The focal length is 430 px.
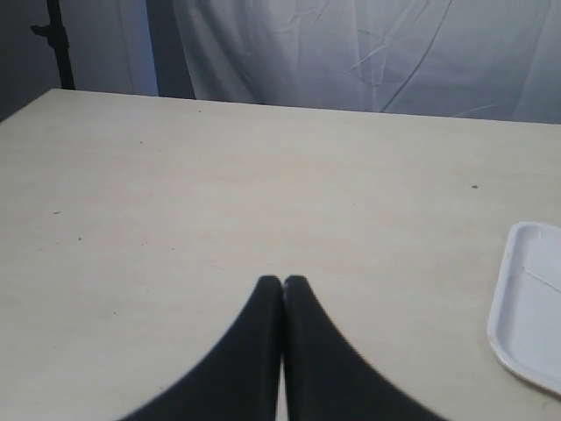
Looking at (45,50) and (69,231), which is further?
(45,50)

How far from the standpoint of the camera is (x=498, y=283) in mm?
367

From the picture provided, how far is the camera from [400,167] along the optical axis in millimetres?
529

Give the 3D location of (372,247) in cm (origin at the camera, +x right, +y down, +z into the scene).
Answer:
(8.8, 5.3, 40.4)

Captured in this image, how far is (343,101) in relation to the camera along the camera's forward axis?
81.7 cm

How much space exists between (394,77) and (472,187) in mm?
348

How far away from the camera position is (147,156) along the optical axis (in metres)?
0.529

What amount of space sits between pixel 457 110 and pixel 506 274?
1.619ft

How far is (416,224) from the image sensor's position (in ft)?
1.428

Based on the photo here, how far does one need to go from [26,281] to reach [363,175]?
0.355 metres

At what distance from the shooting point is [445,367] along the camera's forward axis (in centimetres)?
30.1

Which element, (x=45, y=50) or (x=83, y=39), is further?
(x=83, y=39)

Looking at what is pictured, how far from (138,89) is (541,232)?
0.862m

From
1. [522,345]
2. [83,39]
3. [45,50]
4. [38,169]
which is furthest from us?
[83,39]

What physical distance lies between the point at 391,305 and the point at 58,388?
244mm

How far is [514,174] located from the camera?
523mm

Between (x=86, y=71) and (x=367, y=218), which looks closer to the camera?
(x=367, y=218)

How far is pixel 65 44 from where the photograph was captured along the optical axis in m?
0.748

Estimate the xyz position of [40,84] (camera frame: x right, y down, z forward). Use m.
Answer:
(-0.458, -0.205, 0.839)

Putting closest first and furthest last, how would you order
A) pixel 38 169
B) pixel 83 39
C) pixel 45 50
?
pixel 38 169 < pixel 45 50 < pixel 83 39

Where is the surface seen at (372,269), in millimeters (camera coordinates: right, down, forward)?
(82, 69, 379)

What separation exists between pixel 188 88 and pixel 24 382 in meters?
0.777

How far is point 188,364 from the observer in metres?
0.298
